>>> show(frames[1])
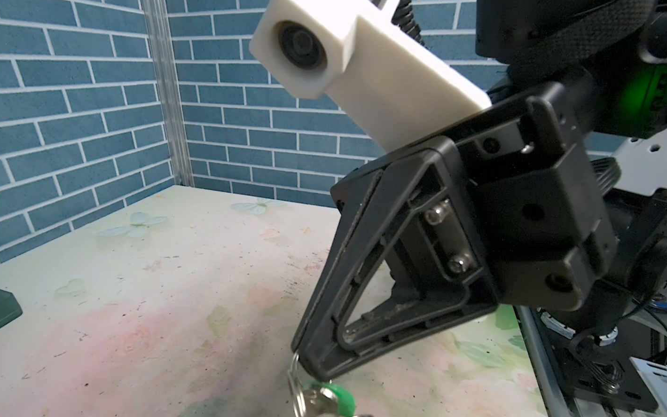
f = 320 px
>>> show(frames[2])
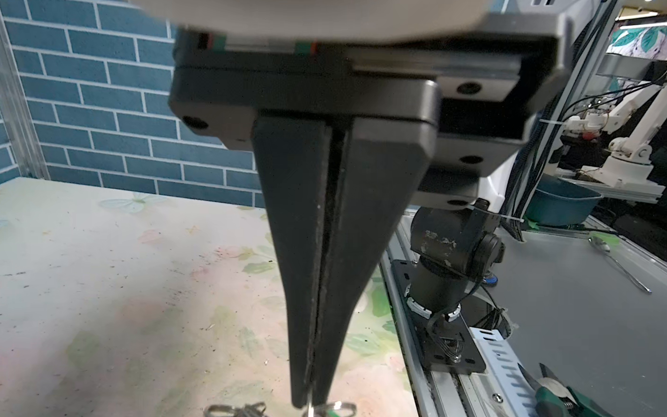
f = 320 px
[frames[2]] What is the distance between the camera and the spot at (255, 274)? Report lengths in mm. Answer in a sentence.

The spot at (255, 274) sits about 438 mm away.

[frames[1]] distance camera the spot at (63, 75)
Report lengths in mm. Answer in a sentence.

It's roughly 534 mm from the lens.

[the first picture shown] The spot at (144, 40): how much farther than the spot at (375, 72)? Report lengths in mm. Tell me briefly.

Something like 575 mm.

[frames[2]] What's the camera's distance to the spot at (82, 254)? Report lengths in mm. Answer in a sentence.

It's 414 mm away.

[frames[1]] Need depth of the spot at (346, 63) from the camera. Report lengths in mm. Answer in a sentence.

The spot at (346, 63) sits about 110 mm away.

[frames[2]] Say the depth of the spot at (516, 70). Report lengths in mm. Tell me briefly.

About 67 mm.

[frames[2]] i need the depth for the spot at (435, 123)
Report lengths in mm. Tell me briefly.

65 mm from the camera.

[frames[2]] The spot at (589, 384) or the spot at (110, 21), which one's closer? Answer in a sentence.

The spot at (589, 384) is closer.

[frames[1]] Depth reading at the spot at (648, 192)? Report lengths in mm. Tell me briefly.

About 295 mm from the camera.

